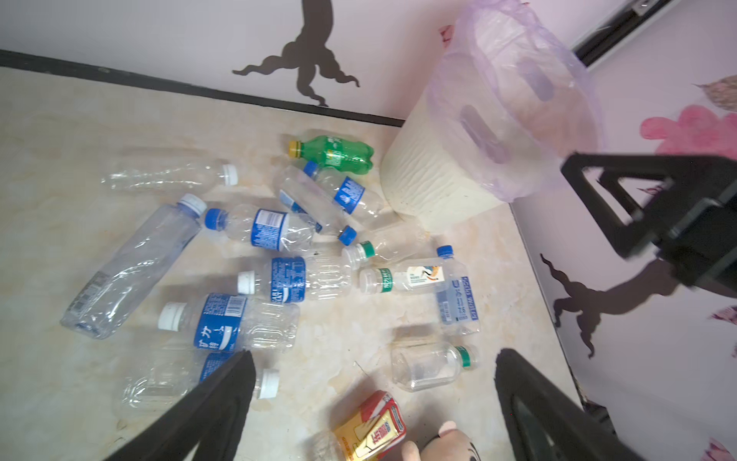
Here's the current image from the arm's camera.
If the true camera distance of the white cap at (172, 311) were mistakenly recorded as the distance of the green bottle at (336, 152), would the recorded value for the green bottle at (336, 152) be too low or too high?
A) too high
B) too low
B)
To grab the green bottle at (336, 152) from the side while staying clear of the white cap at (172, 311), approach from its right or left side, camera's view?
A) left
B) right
B)
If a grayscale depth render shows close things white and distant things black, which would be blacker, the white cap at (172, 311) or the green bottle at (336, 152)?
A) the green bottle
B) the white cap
A)
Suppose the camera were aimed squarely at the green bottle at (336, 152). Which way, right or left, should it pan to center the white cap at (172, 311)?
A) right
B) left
B)
